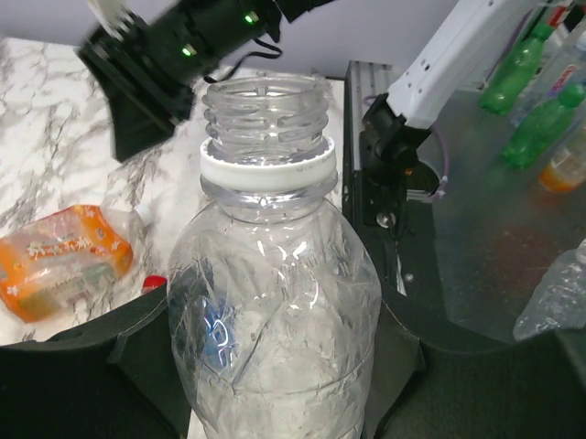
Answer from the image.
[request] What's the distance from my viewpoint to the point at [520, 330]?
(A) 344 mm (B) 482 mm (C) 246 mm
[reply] B
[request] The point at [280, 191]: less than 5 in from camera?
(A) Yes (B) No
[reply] A
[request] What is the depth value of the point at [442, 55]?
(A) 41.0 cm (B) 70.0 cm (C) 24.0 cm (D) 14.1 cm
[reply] A
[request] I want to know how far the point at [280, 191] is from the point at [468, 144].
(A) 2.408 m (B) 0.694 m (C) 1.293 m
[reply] B
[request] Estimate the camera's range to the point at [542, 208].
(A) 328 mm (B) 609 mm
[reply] B
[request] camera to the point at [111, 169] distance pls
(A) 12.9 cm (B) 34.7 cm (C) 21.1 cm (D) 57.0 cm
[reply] D
